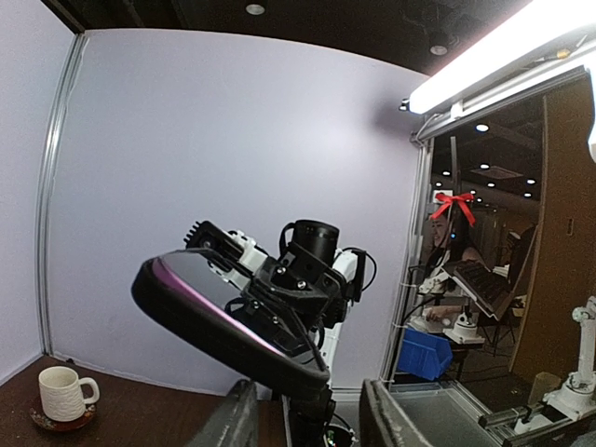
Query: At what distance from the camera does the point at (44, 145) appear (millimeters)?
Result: The camera is 644 millimeters from the point at (44, 145).
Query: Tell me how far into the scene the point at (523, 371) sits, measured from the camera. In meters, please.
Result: 2.266 meters.
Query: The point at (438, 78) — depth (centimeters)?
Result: Estimated at 52.8 centimeters.
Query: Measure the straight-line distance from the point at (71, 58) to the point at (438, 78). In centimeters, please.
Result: About 97.2 centimeters.
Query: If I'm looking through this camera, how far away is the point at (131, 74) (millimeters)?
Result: It's 689 millimeters away.
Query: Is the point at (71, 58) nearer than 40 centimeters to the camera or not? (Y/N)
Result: N
